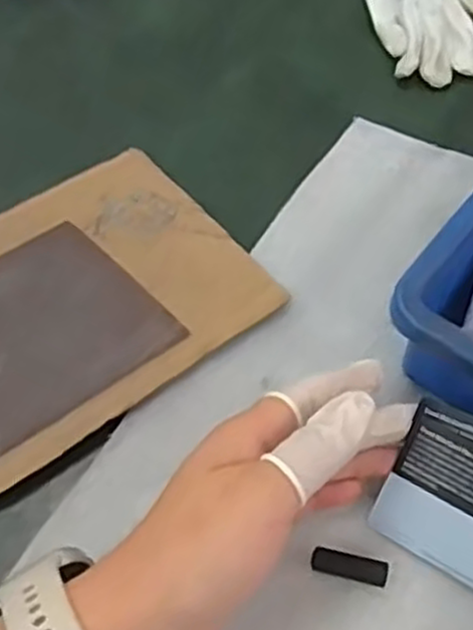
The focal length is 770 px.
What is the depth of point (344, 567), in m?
0.311
